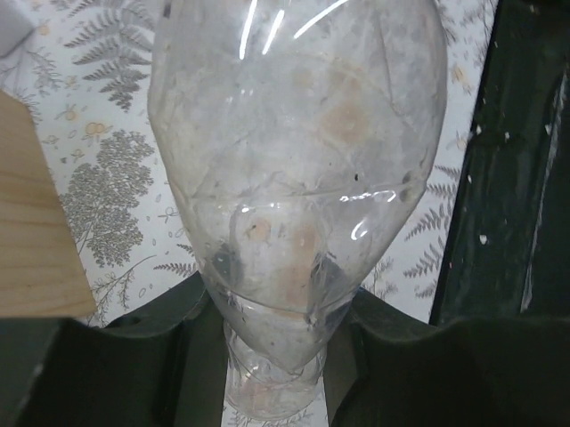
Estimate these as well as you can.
Input: The spot at (155, 179) is how far from the camera? Roughly is fine. Reply in plain English.
Output: That's 30 centimetres.
Input: How much is the distance from the spot at (349, 224) to the spot at (77, 292)? Roughly is fine. Reply in plain English.
Output: Best guess: 28 centimetres.
Input: What's the depth to the spot at (110, 150)? Roughly is fine. Reply in plain English.
Output: Close to 31 centimetres.
Input: Give me the depth of the spot at (500, 79). Roughly is fine. Reply in plain English.
Output: Looks like 31 centimetres.
Input: is the spot at (484, 68) closer than 10 centimetres to the camera
Output: no
